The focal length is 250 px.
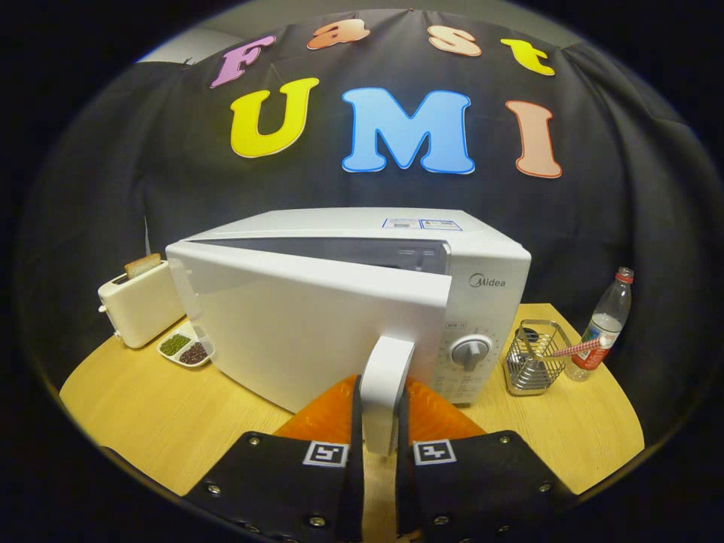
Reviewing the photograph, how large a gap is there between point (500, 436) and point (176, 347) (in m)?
0.57

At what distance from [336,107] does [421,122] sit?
0.24m

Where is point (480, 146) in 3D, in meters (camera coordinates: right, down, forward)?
(0.294, -0.372, 0.502)

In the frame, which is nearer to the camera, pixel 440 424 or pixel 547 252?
pixel 440 424

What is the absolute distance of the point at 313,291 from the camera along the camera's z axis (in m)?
0.14

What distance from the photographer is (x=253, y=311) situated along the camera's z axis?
0.17 meters

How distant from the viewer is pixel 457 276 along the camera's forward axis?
17.0 centimetres

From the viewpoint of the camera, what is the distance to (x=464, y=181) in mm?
547

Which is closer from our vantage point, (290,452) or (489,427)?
(290,452)

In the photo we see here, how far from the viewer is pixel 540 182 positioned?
0.48 metres

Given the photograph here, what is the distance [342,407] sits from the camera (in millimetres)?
102

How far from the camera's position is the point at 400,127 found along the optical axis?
528mm

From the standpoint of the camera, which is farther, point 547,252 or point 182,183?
point 182,183

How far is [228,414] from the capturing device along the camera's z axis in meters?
0.25

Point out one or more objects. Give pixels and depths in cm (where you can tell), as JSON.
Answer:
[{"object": "cream toaster", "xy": [139, 305]}, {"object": "white handle", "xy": [385, 392], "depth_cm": 10.9}, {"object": "boxy white microwave", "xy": [358, 302], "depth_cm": 12.7}, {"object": "silver wire basket", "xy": [531, 358]}, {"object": "pale wooden table", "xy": [154, 407]}, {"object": "clear bottle", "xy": [603, 324]}]

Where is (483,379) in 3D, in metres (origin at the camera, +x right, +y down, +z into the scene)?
(0.131, 0.135, 0.222)

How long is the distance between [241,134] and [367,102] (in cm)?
39.9

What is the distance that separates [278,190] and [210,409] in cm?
62.7
